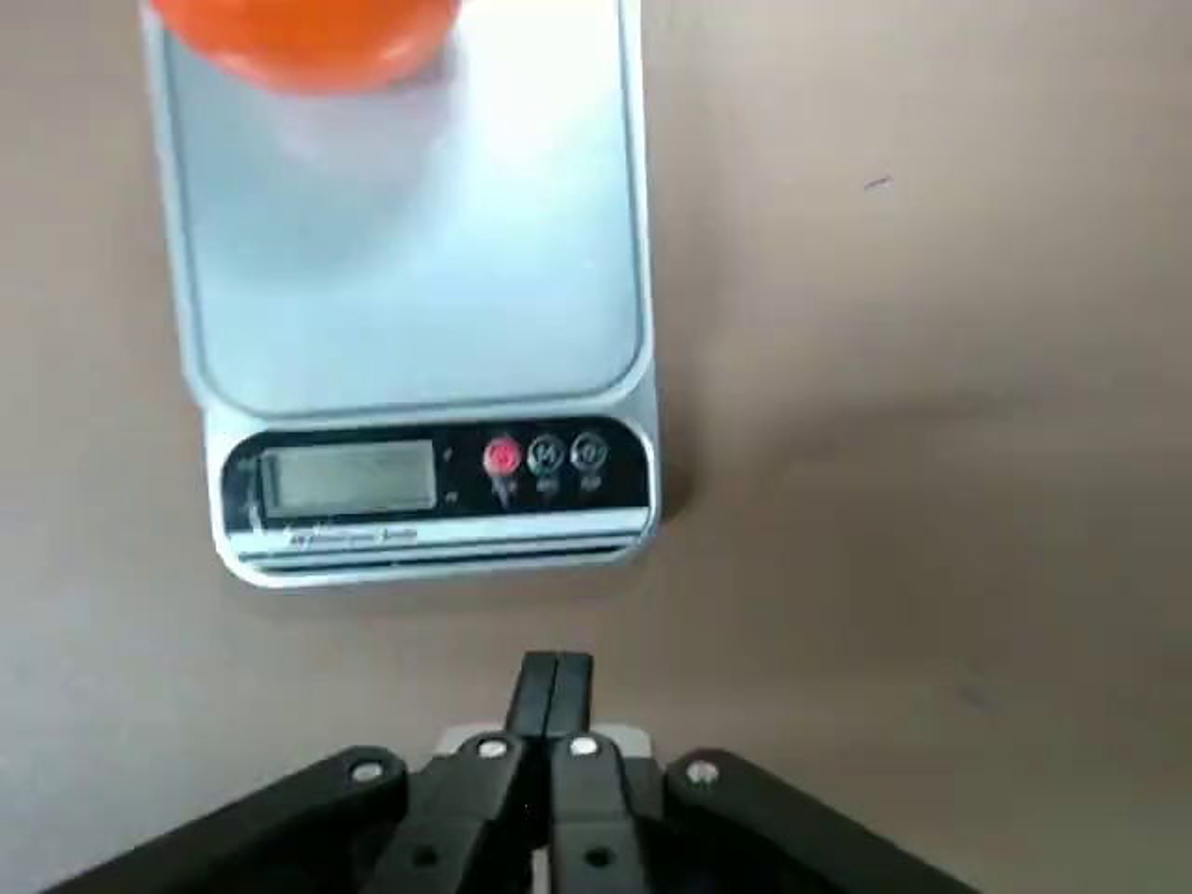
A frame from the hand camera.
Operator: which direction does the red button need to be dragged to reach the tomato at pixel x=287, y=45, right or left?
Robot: left
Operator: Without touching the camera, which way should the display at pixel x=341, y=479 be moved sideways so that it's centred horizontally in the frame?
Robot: right
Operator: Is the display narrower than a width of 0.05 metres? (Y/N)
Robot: Y
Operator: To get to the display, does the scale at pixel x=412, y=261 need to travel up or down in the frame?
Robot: down
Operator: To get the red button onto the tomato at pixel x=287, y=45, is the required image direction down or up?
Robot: up
